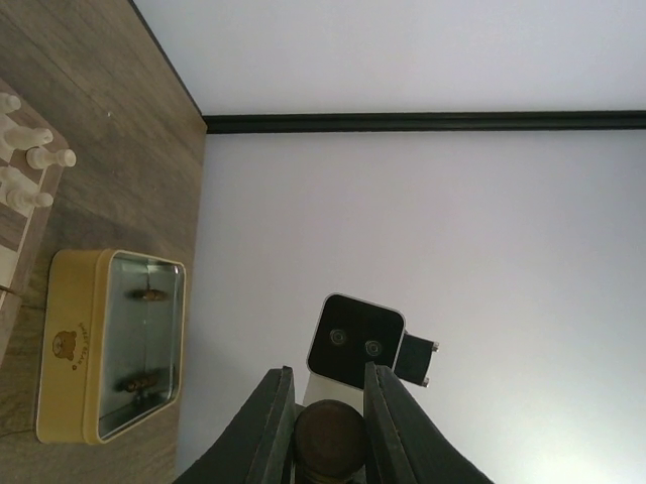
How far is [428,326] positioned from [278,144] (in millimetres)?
483

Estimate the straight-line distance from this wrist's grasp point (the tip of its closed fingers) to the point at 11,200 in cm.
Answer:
31.6

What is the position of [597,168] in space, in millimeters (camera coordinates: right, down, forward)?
(557, -158, 807)

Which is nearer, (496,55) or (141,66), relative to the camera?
(141,66)

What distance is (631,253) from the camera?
762mm

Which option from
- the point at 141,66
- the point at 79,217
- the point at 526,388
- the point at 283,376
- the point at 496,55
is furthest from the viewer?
the point at 526,388

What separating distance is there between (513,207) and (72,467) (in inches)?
31.79

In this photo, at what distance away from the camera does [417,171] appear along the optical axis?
0.820 metres

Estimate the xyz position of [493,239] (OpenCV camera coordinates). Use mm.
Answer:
(328, -12, 780)

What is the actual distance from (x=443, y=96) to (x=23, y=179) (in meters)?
0.699

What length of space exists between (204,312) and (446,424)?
49.2 centimetres

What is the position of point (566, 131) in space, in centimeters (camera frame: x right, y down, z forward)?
(50.8, -24.2, 82.9)

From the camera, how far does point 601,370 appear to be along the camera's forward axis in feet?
2.331

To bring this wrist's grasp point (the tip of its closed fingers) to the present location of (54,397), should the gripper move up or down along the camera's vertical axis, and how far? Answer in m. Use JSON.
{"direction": "down", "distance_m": 0.104}

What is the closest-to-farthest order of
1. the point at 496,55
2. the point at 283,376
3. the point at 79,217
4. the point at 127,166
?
the point at 283,376
the point at 79,217
the point at 127,166
the point at 496,55

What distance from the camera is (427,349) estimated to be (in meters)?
0.197

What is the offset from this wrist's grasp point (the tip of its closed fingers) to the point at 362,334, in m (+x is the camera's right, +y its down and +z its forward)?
(0.017, 0.010, 0.104)

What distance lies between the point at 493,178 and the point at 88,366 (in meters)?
0.761

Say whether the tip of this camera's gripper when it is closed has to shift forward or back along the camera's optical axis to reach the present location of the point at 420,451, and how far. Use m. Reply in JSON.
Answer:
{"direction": "back", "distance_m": 0.040}

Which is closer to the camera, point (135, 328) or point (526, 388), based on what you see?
point (135, 328)

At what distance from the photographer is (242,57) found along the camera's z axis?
2.194 feet

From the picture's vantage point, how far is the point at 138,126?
1.748ft

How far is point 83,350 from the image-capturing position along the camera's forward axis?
359 millimetres

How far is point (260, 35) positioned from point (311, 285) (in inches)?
17.42

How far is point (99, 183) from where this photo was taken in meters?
0.445

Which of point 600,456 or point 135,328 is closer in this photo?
point 135,328

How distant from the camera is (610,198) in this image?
0.791 m
